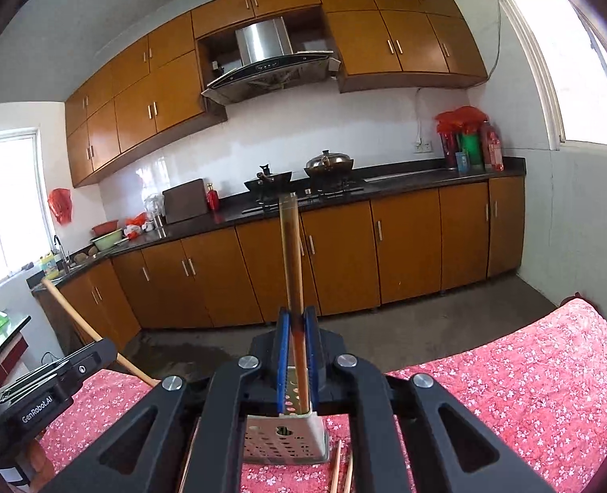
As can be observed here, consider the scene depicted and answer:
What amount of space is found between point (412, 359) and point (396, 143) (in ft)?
4.84

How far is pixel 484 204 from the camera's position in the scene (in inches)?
47.04

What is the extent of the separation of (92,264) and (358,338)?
6.209 ft

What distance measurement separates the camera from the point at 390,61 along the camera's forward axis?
45.59 inches

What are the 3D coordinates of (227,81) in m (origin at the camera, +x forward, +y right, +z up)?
(1.202, -0.450, 1.005)

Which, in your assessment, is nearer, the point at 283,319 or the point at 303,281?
the point at 283,319

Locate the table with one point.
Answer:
(518, 384)

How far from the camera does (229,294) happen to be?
1.49m

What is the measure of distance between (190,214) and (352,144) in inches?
54.01

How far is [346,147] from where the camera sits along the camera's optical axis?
1.70 metres

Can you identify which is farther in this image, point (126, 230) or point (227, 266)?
point (126, 230)

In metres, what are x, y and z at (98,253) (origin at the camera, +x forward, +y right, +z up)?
(1.681, -1.866, -0.048)

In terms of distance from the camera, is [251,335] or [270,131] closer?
[251,335]

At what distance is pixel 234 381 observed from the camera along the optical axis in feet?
0.21

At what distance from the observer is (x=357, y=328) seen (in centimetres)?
139.8

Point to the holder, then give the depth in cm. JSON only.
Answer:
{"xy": [286, 440], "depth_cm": 19.3}

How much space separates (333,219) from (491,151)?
121.0cm

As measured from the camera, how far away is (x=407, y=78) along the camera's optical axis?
128.6cm

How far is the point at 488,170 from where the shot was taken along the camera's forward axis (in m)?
1.24
